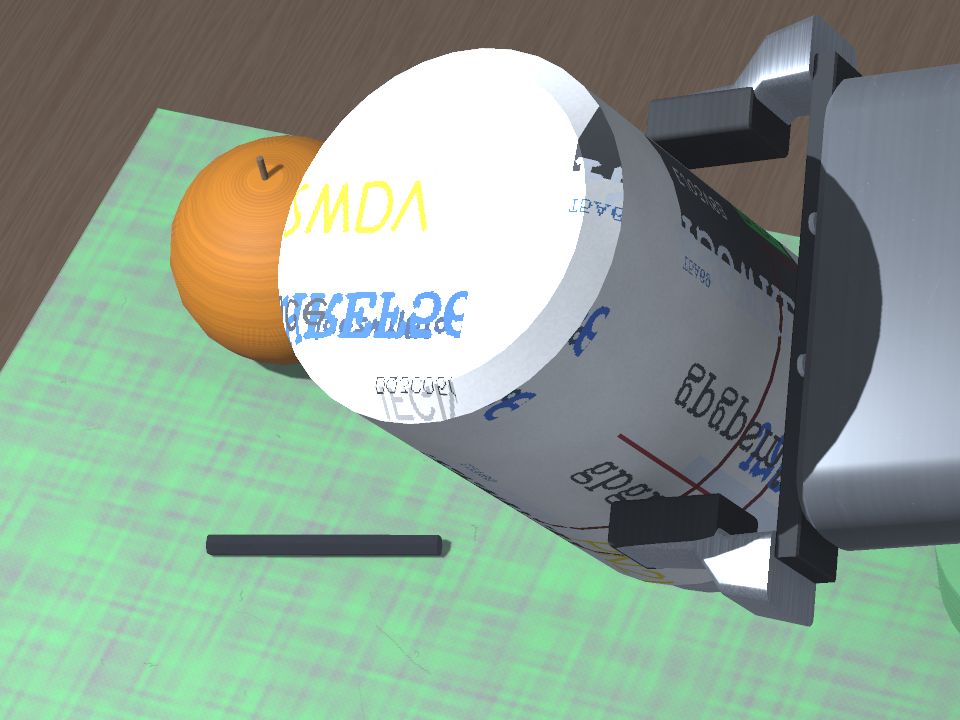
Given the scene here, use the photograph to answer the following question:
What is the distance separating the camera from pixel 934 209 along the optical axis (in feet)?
2.877

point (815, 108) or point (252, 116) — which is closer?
point (815, 108)

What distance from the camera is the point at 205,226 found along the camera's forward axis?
1.387 m

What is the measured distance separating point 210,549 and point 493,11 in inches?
49.56

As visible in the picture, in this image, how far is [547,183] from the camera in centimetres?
86.1

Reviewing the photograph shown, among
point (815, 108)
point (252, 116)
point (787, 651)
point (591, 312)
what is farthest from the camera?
point (252, 116)

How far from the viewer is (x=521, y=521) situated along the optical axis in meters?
1.369

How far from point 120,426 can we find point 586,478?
21.67 inches

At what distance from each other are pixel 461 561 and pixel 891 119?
0.497 meters

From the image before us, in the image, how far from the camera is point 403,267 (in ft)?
2.866

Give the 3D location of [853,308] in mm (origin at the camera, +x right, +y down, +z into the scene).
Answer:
(82, -11, 879)

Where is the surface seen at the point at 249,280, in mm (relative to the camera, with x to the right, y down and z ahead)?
(-80, -28, 1379)

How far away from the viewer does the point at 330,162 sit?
894mm

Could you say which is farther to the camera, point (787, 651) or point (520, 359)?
point (787, 651)

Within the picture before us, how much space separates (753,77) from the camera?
0.922 m

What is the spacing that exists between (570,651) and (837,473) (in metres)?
0.471

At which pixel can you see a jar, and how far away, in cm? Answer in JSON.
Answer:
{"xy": [541, 300], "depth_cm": 85.1}

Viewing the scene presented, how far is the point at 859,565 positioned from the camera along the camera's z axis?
1335 millimetres
